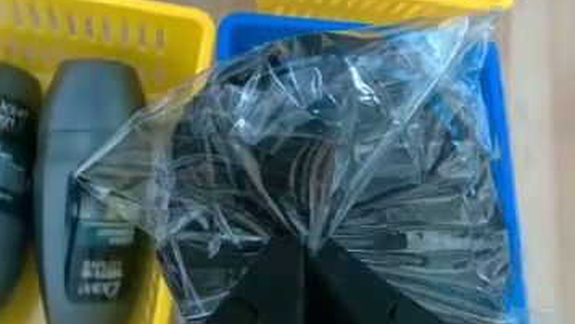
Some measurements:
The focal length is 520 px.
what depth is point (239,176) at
That's 4 inches.
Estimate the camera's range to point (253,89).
I'd say 4 inches.
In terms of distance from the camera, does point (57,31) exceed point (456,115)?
yes
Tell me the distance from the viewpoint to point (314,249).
Maybe 4 inches.
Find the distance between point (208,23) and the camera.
Roughly 8 inches.
